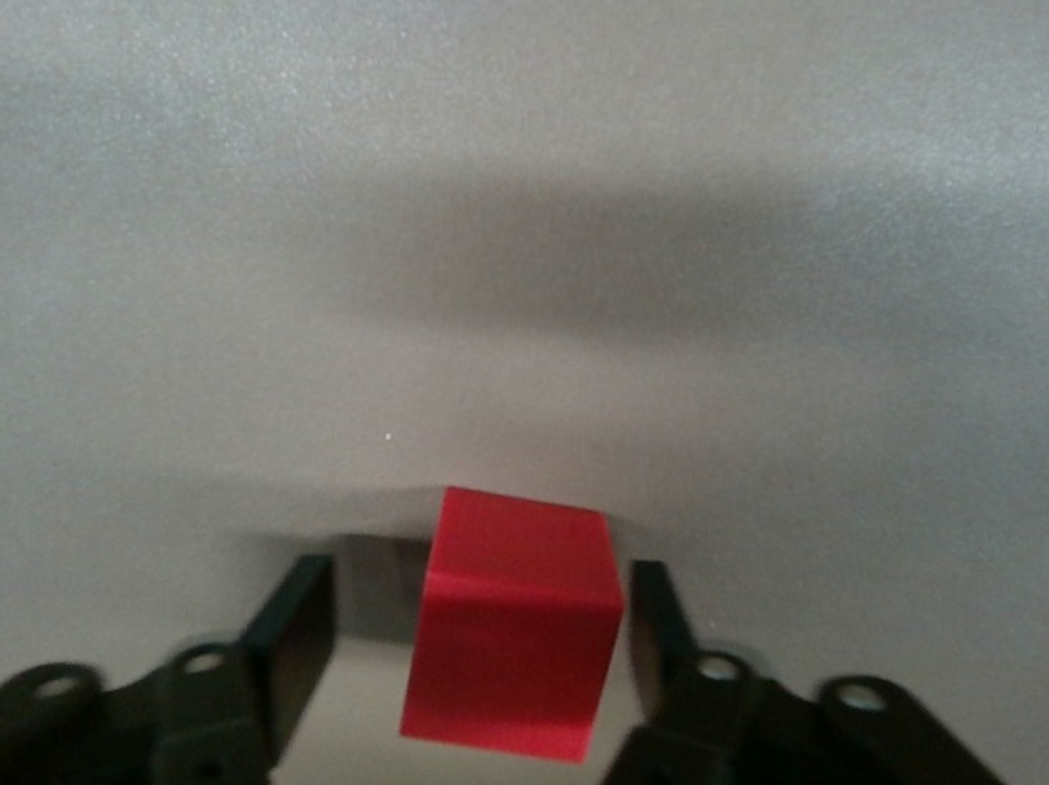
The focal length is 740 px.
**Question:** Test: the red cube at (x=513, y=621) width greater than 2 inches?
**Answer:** No

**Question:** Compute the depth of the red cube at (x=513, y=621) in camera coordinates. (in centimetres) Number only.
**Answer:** 12.9

